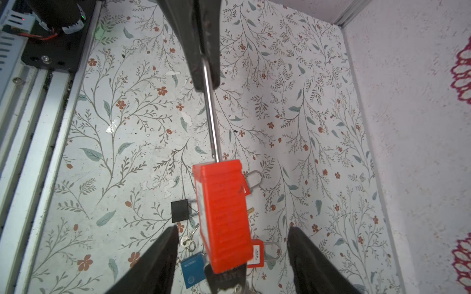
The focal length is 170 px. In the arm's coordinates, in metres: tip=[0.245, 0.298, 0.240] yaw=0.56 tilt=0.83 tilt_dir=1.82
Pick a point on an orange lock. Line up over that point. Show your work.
Orange lock: pixel (223, 190)
Where the gripper would land: (232, 236)
Gap right in the image ~ -0.011 m
Gap up in the image ~ 0.022 m
Image right, in the arm's axes = (cos(yaw), sin(yaw)) = (cos(0.56), sin(0.56)) = (0.847, 0.531)
Image up, in the arm's axes = (-sin(yaw), cos(yaw)) = (-0.531, 0.847)
Move = gap right * image right + gap up * image up = -0.011 * (0.847, 0.531) + 0.022 * (-0.531, 0.847) = (-0.021, 0.013) m
New position = tip + move = (0.245, 0.298) + (-0.021, 0.013) = (0.224, 0.311) m
Length of the move = sqrt((-0.021)**2 + 0.013**2) = 0.025 m
Already lined up (within 0.02 m)? 0.025 >= 0.02, so no
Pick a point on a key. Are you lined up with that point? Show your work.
Key: pixel (185, 238)
Where the gripper would land: (232, 236)
Gap right in the image ~ -0.009 m
Gap up in the image ~ -0.041 m
Image right, in the arm's axes = (cos(yaw), sin(yaw)) = (cos(0.56), sin(0.56)) = (0.847, 0.531)
Image up, in the arm's axes = (-sin(yaw), cos(yaw)) = (-0.531, 0.847)
Move = gap right * image right + gap up * image up = -0.009 * (0.847, 0.531) + (-0.041) * (-0.531, 0.847) = (0.014, -0.040) m
New position = tip + move = (0.245, 0.298) + (0.014, -0.040) = (0.259, 0.258) m
Length of the move = sqrt(0.014**2 + (-0.040)**2) = 0.042 m
Lined up (within 0.02 m)? 0.042 >= 0.02, so no
